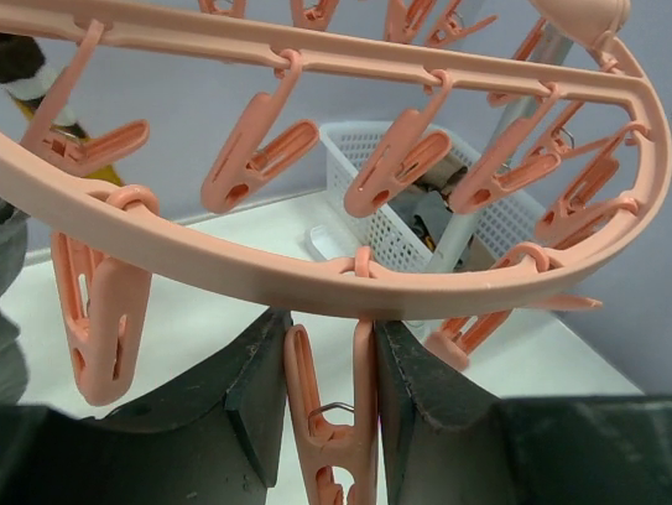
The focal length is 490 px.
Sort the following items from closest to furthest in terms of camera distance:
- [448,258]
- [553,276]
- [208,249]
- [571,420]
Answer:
[571,420], [208,249], [553,276], [448,258]

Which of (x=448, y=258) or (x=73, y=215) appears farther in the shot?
(x=448, y=258)

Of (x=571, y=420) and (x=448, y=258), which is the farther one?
(x=448, y=258)

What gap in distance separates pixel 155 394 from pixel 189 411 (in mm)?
15

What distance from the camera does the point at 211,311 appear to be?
512 millimetres

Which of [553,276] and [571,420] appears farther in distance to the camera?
[553,276]

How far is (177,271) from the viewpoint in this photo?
11.4cm

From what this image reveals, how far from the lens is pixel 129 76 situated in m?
0.468

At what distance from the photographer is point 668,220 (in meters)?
0.583

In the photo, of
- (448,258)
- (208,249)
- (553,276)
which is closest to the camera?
(208,249)

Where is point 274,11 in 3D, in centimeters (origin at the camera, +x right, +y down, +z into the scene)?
(-6.2, -24.2, 49.3)

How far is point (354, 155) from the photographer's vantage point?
0.719m

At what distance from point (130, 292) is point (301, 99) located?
0.536m

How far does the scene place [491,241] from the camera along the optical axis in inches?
28.39

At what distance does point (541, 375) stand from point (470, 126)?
396mm

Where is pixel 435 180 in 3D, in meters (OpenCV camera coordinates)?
(0.154, -0.112, 0.749)

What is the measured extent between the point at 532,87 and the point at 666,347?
0.584 metres

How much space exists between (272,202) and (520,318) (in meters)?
0.377

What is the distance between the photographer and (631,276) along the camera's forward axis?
2.063 feet

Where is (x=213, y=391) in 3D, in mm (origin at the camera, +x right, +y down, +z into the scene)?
(-21, 24, 84)

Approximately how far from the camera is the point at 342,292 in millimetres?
120

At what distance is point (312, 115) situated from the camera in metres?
0.653

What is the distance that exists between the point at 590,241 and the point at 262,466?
12.9cm
